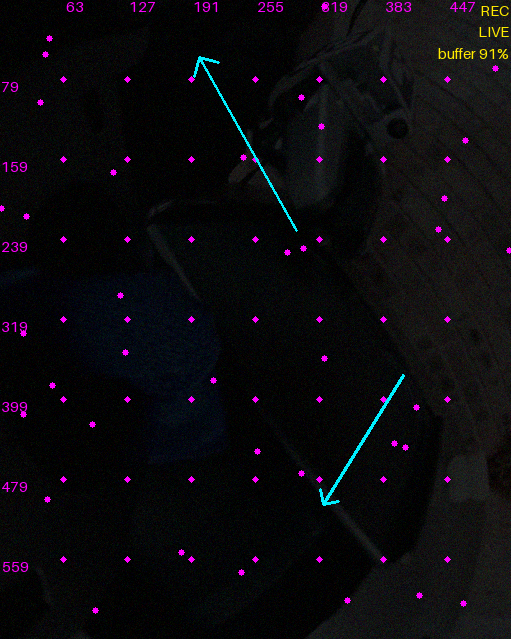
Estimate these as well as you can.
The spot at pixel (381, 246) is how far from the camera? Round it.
~48cm.
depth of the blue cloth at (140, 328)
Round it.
~7cm.
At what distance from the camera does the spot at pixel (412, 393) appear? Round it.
~15cm.
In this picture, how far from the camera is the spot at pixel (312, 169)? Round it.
~9cm.
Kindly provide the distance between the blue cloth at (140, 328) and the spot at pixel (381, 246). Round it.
~59cm.
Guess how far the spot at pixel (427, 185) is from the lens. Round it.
~35cm.
